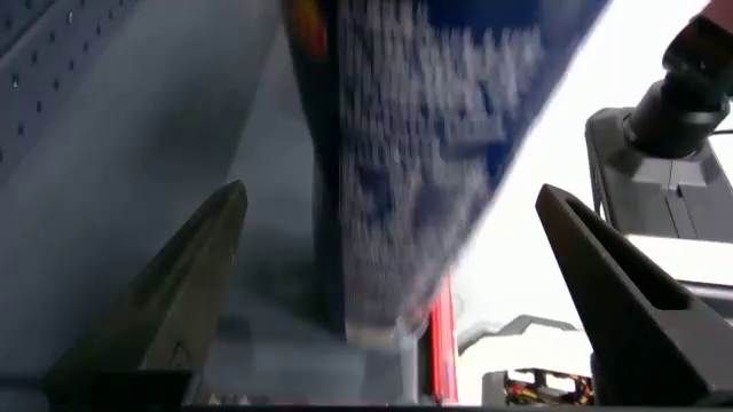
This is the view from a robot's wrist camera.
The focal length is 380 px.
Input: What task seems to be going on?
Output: Picking or placing a package
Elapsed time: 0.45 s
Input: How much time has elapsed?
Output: 0.45 s
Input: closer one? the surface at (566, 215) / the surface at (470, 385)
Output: The surface at (566, 215)
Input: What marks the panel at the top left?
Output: It has rows of small dark holes or slots.
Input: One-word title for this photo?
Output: Gripper
